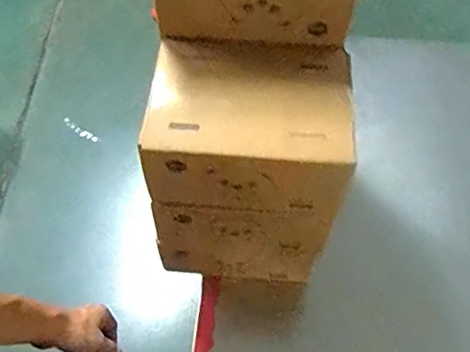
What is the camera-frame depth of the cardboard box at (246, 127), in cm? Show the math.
Opposite edges: (140, 129), (354, 128)
Real span across the line of sight ≈ 24.7 cm
Span in the image = √((354 - 140)² + (129 - 128)²) = 214 px
Focal length ≈ 520 px
Depth = focal length · real span / span in the image = 520 · 24.7 / 214 = 60.0 cm
